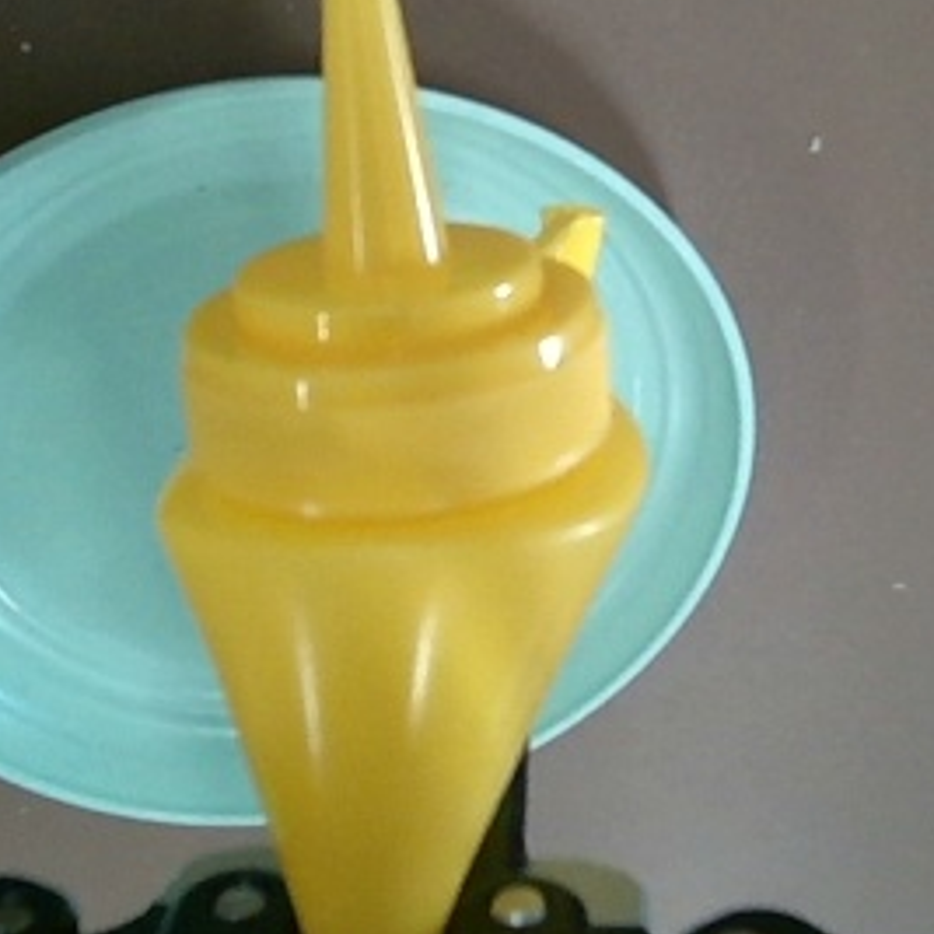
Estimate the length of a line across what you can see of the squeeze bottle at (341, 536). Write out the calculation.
True size ≈ 4.0 cm
Endpoints: (170, 483), (587, 614)
Apparent size = √((587 - 170)² + (614 - 483)²) = 437 px
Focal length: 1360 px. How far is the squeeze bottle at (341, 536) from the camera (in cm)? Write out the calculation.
Depth = focal length × true size / apparent size = 1360 × 4.0 / 437 = 12.4 cm
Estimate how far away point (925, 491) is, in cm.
36.7
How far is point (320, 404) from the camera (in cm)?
11.8
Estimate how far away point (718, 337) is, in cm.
29.3
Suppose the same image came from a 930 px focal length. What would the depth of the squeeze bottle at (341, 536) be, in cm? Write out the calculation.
Depth = focal length × true size / apparent size = 930 × 4.0 / 437 = 8.5 cm
